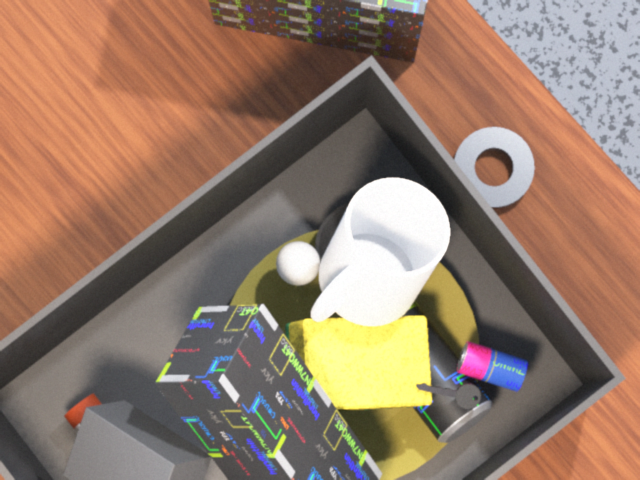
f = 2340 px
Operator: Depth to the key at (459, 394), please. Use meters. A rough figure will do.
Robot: 1.8 m
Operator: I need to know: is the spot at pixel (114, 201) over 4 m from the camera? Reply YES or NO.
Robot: NO
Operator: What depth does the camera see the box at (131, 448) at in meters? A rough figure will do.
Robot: 1.7 m
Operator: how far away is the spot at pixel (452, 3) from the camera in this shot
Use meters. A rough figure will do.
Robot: 1.9 m
